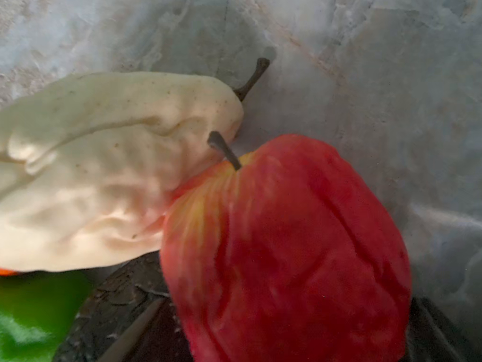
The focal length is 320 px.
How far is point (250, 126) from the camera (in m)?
0.138
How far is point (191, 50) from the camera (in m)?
0.143
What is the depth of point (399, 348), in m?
0.076
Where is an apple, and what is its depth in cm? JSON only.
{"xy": [284, 258], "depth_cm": 7.3}
